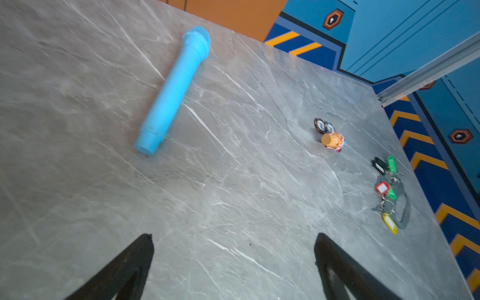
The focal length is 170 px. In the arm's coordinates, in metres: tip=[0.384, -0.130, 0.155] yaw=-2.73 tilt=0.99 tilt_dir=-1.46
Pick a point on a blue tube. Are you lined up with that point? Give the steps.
Blue tube: pixel (172, 90)
Where the gripper would land if it went straight down: (185, 240)
Error right in the picture ≈ -0.046 m
Error up in the picture ≈ 0.179 m
Picture right, in the arm's axes = (cos(yaw), sin(yaw)) = (cos(-2.73), sin(-2.73)) = (-0.916, -0.400)
Picture up, in the arm's axes = (-sin(yaw), cos(yaw)) = (0.400, -0.916)
Move = error right × picture right + error up × picture up = -0.046 × (-0.916, -0.400) + 0.179 × (0.400, -0.916) = (0.114, -0.146) m
Goal = tip + move = (0.384, -0.130) + (0.114, -0.146) = (0.498, -0.276) m
Length of the move = √(0.114² + (-0.146)²) = 0.185 m
Lined up (within 0.02 m)? 0.185 ≥ 0.02, so no
